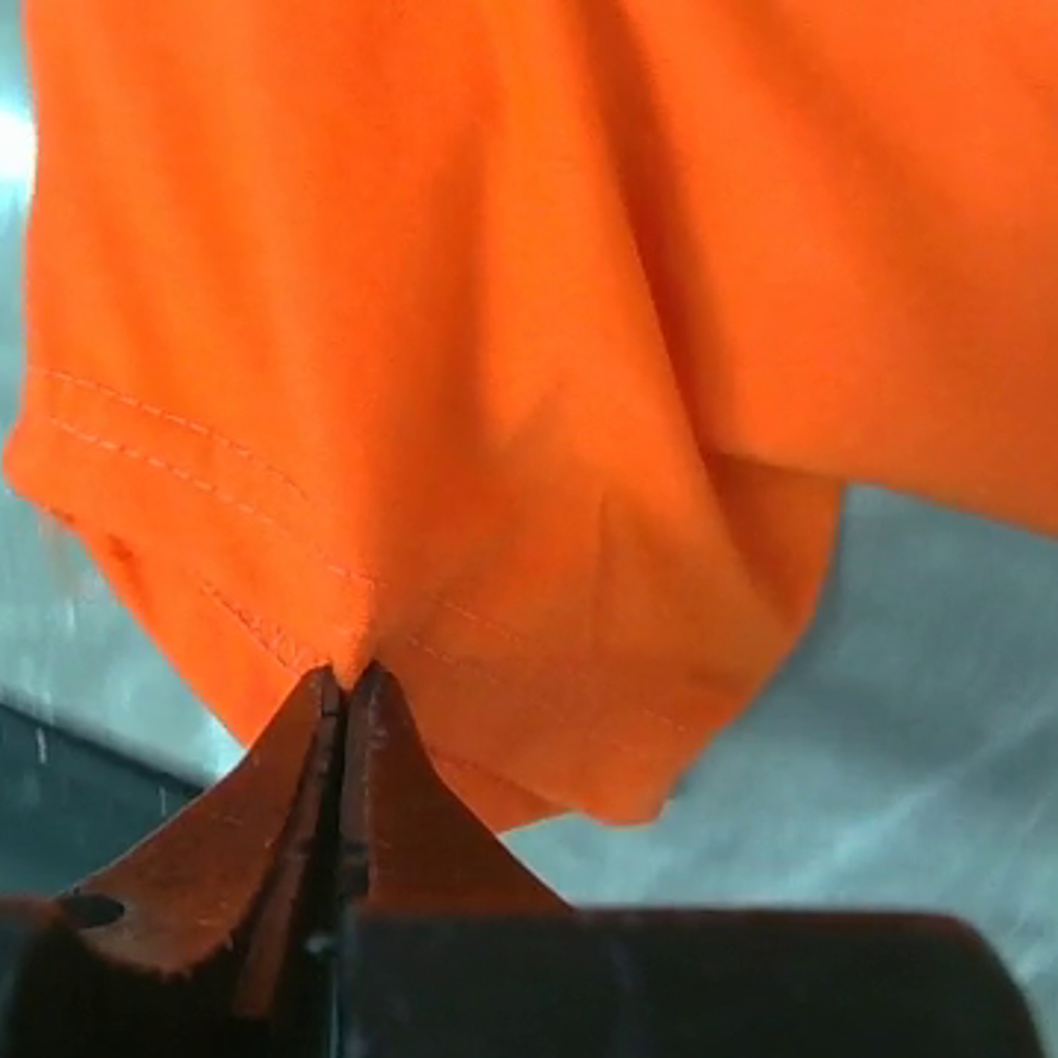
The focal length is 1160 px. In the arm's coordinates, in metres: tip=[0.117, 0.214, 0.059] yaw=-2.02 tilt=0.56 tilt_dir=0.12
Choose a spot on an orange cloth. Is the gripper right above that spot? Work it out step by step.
Orange cloth: pixel (529, 219)
Spot straight below the gripper: (439, 579)
Gap right in the picture: about 0.010 m
Gap up in the picture: about 0.054 m
Picture right, in the arm's axes = (cos(yaw), sin(yaw)) = (cos(-2.02), sin(-2.02)) = (-0.434, -0.901)
Picture up, in the arm's axes = (-sin(yaw), cos(yaw)) = (0.901, -0.434)
Move = gap right * picture right + gap up * picture up = 0.010 * (-0.434, -0.901) + 0.054 * (0.901, -0.434) = (0.044, -0.032) m
Target = tip + move = (0.117, 0.214) + (0.044, -0.032) = (0.161, 0.182) m
Distance to move = sqrt(0.044^2 + (-0.032)^2) = 0.054 m
Lined up (within 0.02 m)? 0.054 >= 0.02, so no
